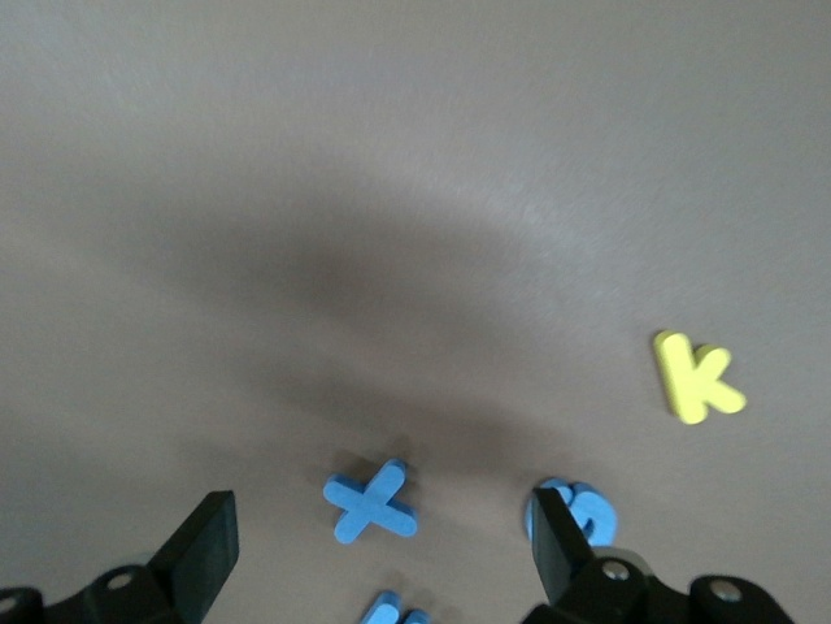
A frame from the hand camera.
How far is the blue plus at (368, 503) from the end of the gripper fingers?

1.0 inches.

